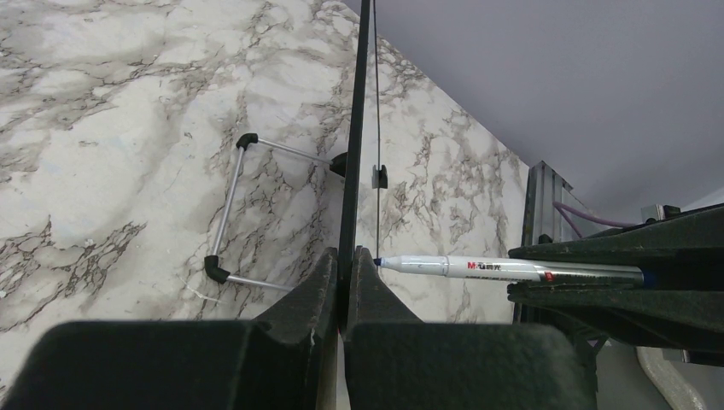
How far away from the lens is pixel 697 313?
0.449ft

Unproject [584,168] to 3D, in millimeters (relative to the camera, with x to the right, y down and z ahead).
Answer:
(436, -81, 732)

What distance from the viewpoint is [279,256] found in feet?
1.093

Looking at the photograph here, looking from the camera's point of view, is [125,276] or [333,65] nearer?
[125,276]

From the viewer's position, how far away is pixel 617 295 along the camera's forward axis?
14.9cm

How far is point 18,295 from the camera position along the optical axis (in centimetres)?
22.4

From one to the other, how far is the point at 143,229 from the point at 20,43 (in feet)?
0.643

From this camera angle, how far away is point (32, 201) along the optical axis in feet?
0.831

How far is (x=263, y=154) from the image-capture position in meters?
0.385

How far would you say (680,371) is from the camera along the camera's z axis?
1.920ft

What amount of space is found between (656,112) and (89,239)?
2.655 ft

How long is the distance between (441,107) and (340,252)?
58.1 cm

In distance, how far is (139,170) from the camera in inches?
12.01

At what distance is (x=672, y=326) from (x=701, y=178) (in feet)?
2.317

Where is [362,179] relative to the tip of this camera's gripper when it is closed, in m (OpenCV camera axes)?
(0.006, -0.032, 0.020)

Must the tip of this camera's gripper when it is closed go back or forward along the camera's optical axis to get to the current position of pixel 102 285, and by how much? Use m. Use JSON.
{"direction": "forward", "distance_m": 0.101}

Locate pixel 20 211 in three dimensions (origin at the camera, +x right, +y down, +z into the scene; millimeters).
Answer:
(-233, 1, 247)

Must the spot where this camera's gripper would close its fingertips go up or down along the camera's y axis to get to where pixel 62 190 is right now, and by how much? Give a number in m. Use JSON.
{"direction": "up", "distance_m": 0.032}

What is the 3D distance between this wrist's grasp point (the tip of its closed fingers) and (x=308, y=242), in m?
0.216

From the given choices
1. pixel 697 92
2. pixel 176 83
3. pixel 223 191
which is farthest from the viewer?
pixel 697 92

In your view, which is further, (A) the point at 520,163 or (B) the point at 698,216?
(A) the point at 520,163

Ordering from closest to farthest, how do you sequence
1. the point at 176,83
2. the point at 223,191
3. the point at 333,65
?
the point at 223,191 < the point at 176,83 < the point at 333,65

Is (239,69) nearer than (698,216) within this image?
No

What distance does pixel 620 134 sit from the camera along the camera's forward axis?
0.670 m

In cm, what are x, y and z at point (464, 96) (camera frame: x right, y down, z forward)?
(19.7, -22.3, 73.0)

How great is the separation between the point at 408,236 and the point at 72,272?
0.314 m

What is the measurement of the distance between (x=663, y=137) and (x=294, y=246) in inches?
26.98
